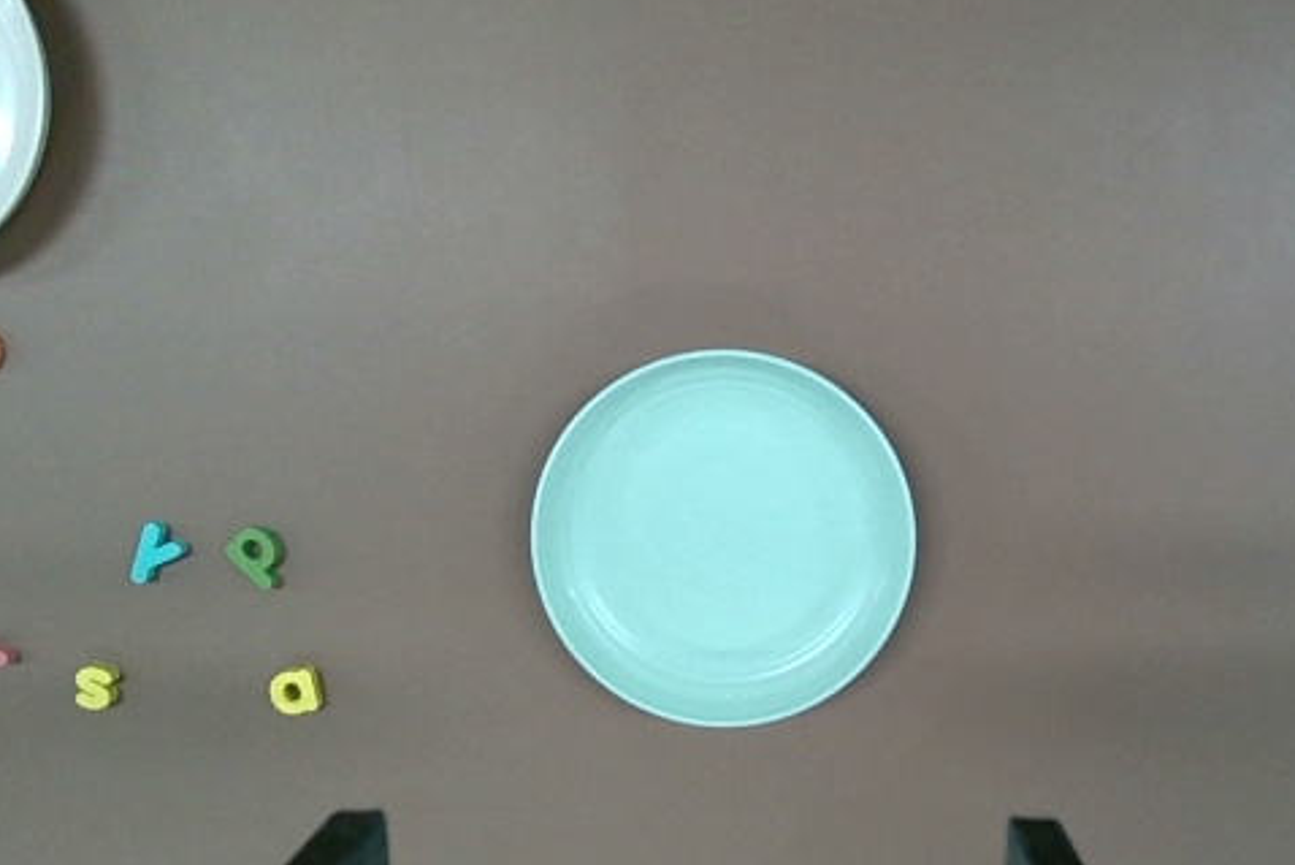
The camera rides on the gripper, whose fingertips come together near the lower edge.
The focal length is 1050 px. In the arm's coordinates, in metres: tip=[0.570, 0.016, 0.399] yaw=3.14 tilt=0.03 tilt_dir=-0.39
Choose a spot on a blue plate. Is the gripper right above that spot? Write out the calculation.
Blue plate: pixel (724, 508)
Where the gripper would land: (769, 493)
Error right in the picture ≈ -0.024 m
Error up in the picture ≈ -0.007 m
Picture right, in the arm's axes = (cos(yaw), sin(yaw)) = (cos(3.14), sin(3.14)) = (-1.000, 0.002)
Picture up, in the arm's axes = (-sin(yaw), cos(yaw)) = (-0.002, -1.000)
Move = error right × picture right + error up × picture up = -0.024 × (-1.000, 0.002) + (-0.007) × (-0.002, -1.000) = (0.024, 0.007) m
Target = tip + move = (0.570, 0.016) + (0.024, 0.007) = (0.594, 0.023) m
Length of the move = √(0.024² + 0.007²) = 0.025 m
Lined up (within 0.02 m)? 0.025 ≥ 0.02, so no
